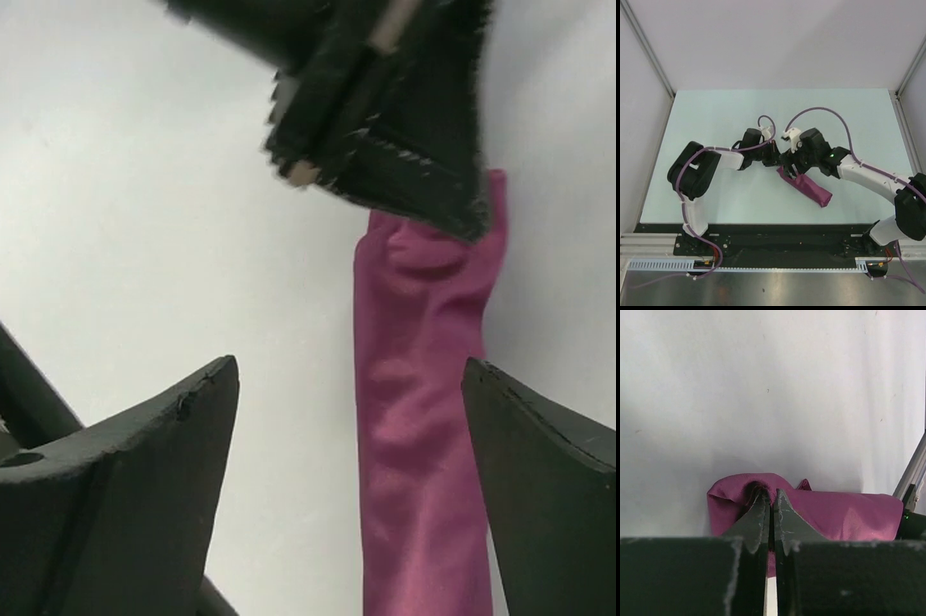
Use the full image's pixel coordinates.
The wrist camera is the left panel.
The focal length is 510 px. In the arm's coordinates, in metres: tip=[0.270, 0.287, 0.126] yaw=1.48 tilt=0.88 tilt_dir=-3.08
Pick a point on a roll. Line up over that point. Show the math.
Roll: pixel (418, 449)
Where the gripper would land: (384, 335)
Error right in the image ≈ 0.016 m
Error up in the image ≈ -0.052 m
Image right, in the arm's axes = (cos(yaw), sin(yaw)) = (cos(1.48), sin(1.48)) = (0.091, 0.996)
Image up, in the arm's axes = (-sin(yaw), cos(yaw)) = (-0.996, 0.091)
Move = error right × image right + error up × image up = 0.016 × (0.091, 0.996) + (-0.052) × (-0.996, 0.091) = (0.053, 0.011) m
Goal = tip + move = (0.270, 0.287) + (0.053, 0.011) = (0.323, 0.298) m
Distance to move = √(0.053² + 0.011²) = 0.054 m
Lined up before the move (within 0.02 m)? 0.054 ≥ 0.02, so no
